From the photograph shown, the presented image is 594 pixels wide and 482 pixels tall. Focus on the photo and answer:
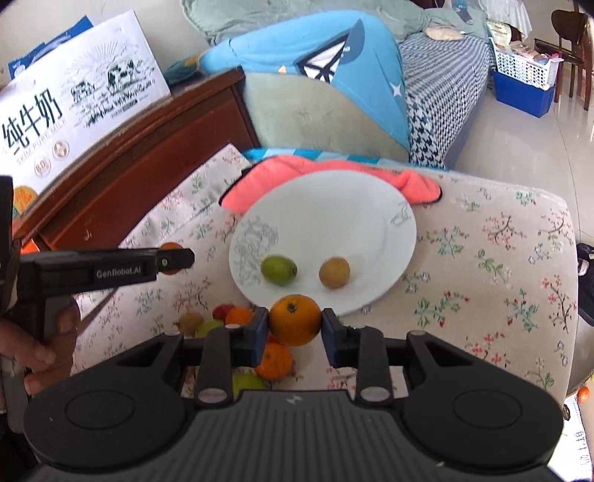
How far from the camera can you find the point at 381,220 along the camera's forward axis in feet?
0.935

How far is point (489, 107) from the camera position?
1115 millimetres

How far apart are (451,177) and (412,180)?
0.077 metres

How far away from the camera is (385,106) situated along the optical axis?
34.2cm

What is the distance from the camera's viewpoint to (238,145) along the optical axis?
0.526 metres

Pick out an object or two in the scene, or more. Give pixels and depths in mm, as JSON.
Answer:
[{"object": "coral towel", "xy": [334, 167], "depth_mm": 361}, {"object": "floral cloth", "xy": [482, 259], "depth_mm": 230}, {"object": "brownish fruit", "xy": [334, 272], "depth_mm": 241}, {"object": "white plate", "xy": [371, 237], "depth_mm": 278}, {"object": "green fruit", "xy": [278, 270], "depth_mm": 258}]

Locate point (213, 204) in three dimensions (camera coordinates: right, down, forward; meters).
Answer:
(-0.129, -0.074, 0.436)

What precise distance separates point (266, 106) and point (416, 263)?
40.6 cm

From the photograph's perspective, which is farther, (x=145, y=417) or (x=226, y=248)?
(x=226, y=248)

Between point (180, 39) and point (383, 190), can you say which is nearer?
point (383, 190)

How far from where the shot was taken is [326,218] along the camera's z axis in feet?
1.038

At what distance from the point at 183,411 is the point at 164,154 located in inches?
17.78

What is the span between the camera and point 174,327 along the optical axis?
0.278 meters

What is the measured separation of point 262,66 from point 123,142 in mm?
267

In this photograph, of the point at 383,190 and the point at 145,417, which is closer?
the point at 145,417

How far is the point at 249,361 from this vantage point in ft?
0.306

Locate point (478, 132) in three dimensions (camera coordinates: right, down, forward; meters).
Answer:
(0.853, -0.538, 0.976)

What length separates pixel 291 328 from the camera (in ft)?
0.416
